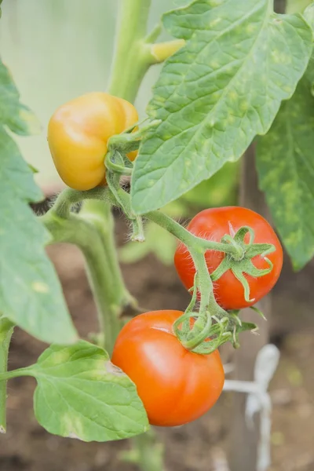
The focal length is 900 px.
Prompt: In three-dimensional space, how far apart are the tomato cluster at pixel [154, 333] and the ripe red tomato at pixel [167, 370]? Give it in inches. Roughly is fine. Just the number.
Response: 1

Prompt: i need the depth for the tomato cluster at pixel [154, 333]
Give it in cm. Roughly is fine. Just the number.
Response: 50

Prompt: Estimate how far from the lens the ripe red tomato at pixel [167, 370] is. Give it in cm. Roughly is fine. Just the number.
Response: 49

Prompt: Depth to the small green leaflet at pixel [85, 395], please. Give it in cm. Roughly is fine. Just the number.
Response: 50

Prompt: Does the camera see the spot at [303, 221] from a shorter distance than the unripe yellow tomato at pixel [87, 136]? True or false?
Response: false

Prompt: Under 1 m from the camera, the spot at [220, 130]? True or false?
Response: true

